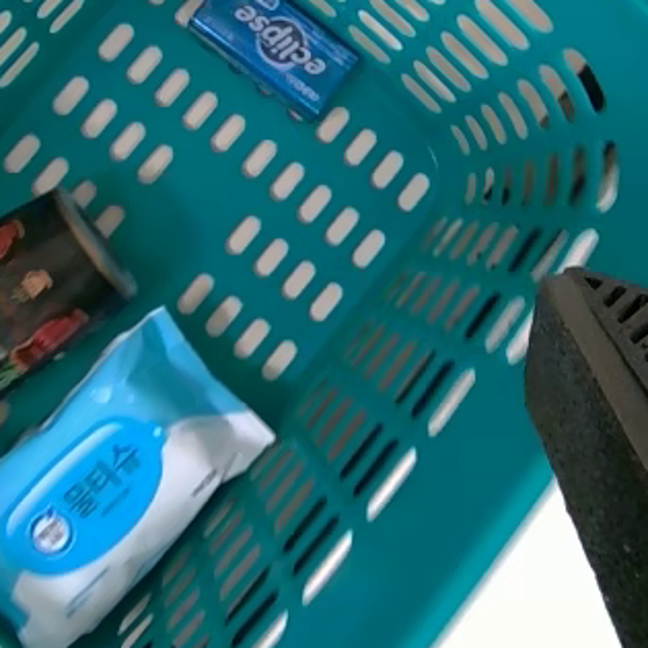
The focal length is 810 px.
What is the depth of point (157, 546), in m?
0.345
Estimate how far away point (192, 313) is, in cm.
39.9
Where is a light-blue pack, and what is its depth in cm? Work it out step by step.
Position in the image: (73, 517)
Edges: (41, 428), (165, 552)
Apparent size = √((165 - 41)² + (552 - 428)²) = 175 px
True size ≈ 7.5 cm
Distance = focal length · true size / apparent size = 810 · 7.5 / 175 = 34.7 cm
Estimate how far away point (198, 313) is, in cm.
39.9
